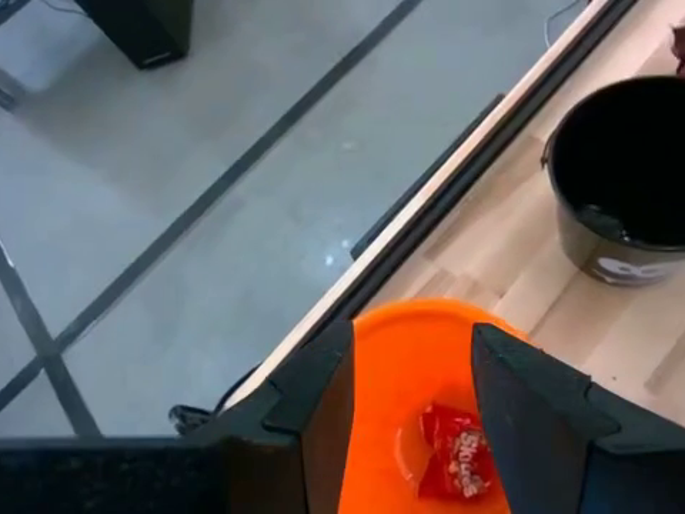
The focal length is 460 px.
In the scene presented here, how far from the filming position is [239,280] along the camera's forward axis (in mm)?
1553

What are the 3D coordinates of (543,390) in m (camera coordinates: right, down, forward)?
(0.031, 0.021, 0.070)

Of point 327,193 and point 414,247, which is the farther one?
point 327,193

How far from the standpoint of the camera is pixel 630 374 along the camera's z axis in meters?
0.359

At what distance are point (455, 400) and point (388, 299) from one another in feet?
0.390

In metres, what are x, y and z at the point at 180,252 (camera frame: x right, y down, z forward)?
(-0.574, -0.018, 1.688)

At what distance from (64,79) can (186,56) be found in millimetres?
706

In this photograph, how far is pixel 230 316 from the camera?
1505 mm

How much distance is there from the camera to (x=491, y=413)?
0.293 feet

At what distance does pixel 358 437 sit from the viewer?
0.351 m

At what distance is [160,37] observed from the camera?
2059 mm

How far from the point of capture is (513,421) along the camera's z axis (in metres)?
0.080

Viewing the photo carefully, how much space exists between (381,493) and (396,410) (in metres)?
0.065

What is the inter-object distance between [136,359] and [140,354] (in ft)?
0.063

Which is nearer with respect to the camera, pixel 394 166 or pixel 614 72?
pixel 614 72

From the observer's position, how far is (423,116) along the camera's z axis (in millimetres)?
1575

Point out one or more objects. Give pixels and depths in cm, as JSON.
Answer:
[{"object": "red candy", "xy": [455, 454], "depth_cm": 35.5}, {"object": "orange bucket", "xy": [404, 359], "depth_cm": 35.4}]
